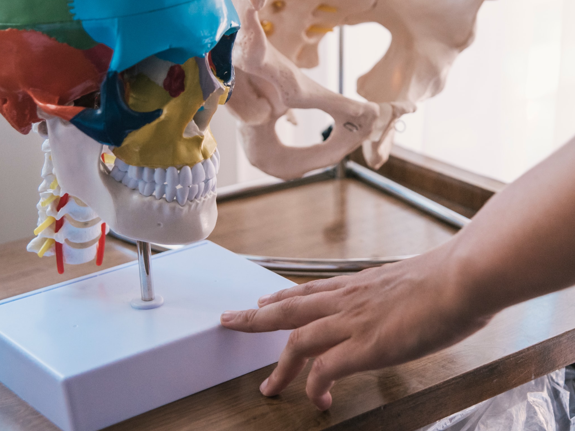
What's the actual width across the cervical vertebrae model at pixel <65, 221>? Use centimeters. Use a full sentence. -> A grasp on the cervical vertebrae model at pixel <65, 221> requires a jaw opening of about 4.6 centimeters.
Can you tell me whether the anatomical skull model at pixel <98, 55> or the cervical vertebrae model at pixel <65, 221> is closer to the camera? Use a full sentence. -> Of the anatomical skull model at pixel <98, 55> and the cervical vertebrae model at pixel <65, 221>, the lower depth value goes to the anatomical skull model.
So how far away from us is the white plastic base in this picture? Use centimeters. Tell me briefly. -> The depth of the white plastic base is 64.4 centimeters.
